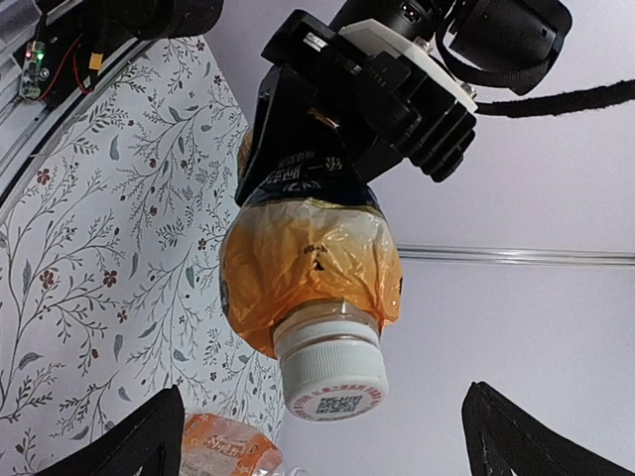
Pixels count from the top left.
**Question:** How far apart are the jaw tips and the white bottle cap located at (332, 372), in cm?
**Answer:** It measures 2.5 cm.

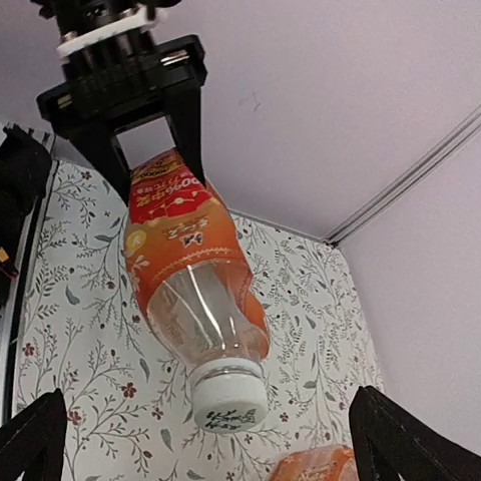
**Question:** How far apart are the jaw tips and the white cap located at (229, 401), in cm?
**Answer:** It measures 1.9 cm.

